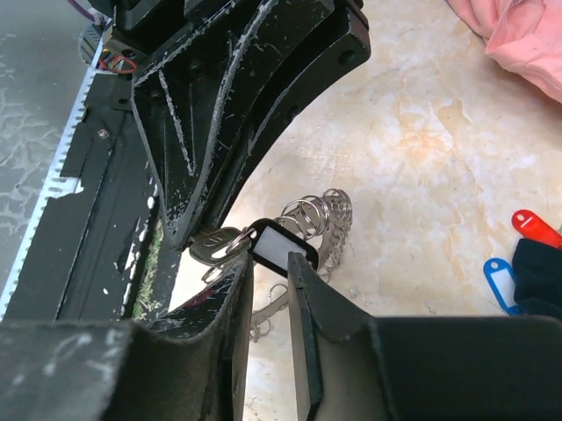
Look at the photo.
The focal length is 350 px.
<question>If they were matching objects, which would take up fewer pixels in this wrist-camera shot, the red-tagged key @ x=531, y=227 or the silver key @ x=205, y=247?</question>
<answer>the red-tagged key</answer>
<question>Which way, right or left in the camera view, would the red-tagged key @ x=531, y=227 need to slide to close the horizontal gap with the silver key @ x=205, y=247?</question>
<answer>left</answer>
<question>A helper must lay a rope straight from the camera to one object. Which requires the longest rope, the silver key @ x=205, y=247 or the red-tagged key @ x=531, y=227?</question>
<answer>the red-tagged key</answer>
<question>Suppose I flip the picture like a mirror. Where does the silver key @ x=205, y=247 land relative to the red-tagged key @ x=531, y=227: right or left?</question>
<answer>right</answer>
